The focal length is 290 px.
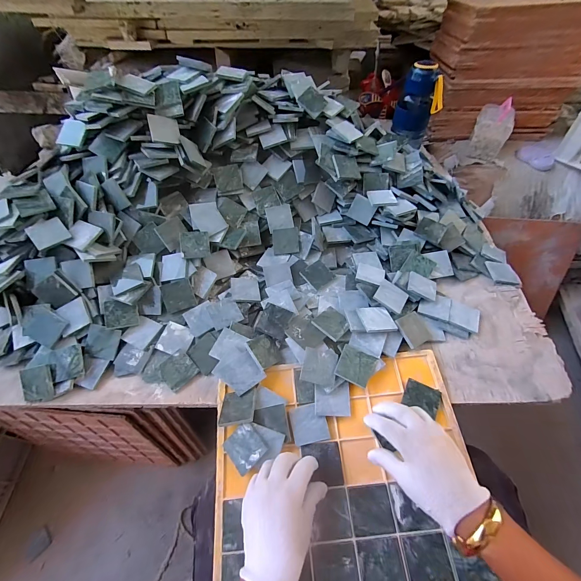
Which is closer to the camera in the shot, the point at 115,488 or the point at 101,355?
the point at 101,355

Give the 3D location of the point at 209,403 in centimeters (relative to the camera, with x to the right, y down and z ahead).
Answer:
(-12.4, 17.3, 45.3)

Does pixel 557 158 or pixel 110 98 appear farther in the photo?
pixel 557 158

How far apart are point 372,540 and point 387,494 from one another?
5.1cm

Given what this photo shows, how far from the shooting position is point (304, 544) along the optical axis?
1.048ft

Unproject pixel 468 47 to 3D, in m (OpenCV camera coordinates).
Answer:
(0.458, -0.624, 0.757)

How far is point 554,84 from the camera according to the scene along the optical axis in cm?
79.1

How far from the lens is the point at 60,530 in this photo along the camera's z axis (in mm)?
761

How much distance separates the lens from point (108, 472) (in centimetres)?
86.1

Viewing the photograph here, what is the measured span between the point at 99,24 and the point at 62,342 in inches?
35.08

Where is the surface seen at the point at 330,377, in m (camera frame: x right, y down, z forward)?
(0.057, 0.125, 0.421)

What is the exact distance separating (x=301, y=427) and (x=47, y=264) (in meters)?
0.49

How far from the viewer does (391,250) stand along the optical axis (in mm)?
559

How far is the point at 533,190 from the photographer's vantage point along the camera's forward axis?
2.792 feet

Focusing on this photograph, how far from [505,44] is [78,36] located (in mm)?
1207

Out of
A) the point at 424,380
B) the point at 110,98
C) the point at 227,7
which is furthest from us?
the point at 227,7

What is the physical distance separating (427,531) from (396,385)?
16.7 centimetres

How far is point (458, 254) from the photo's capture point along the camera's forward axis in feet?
1.90

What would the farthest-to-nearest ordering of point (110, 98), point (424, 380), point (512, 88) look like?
point (512, 88)
point (110, 98)
point (424, 380)

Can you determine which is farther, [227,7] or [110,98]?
[227,7]

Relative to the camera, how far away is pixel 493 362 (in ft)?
1.50

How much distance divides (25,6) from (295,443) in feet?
3.94

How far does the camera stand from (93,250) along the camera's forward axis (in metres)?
0.50
